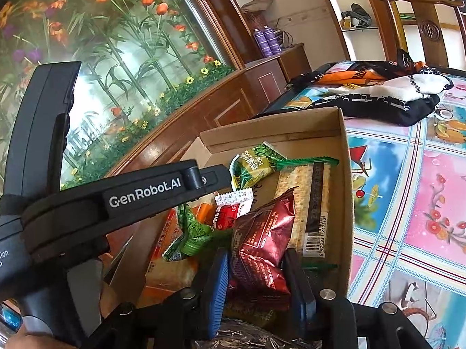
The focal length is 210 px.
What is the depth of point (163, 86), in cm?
90.1
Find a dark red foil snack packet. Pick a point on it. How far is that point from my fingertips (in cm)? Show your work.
Where the fingertips would meet: pixel (255, 257), depth: about 12.9 cm
Dark red foil snack packet: pixel (261, 246), depth: about 10.7 cm
Ahead = object depth - fingertip depth = 10.7 - 12.9 = -2.2 cm
Right of the fingertips: about 0.3 cm
Down from the fingertips: about -1.2 cm
Straight-line distance = sqrt(ahead^2 + right^2 + down^2) = sqrt((-2.2)^2 + 0.3^2 + (-1.2)^2) = 2.5 cm
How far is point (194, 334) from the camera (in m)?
0.061
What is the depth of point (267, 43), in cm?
111.6
